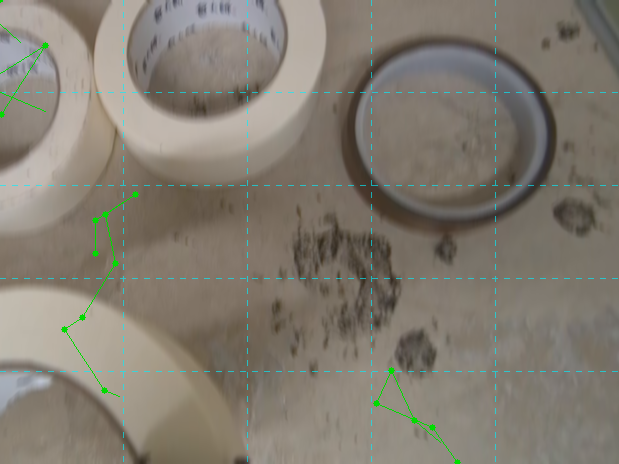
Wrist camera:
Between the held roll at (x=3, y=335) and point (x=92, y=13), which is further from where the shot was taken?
Point (x=92, y=13)
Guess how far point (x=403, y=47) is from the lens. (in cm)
24.6 cm
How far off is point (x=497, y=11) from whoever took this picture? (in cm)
27.5 cm
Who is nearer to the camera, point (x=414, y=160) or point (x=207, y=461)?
Point (x=207, y=461)
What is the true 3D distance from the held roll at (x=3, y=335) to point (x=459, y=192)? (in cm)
21.3 cm
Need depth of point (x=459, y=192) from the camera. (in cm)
24.5 cm
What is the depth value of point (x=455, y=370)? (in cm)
22.2 cm
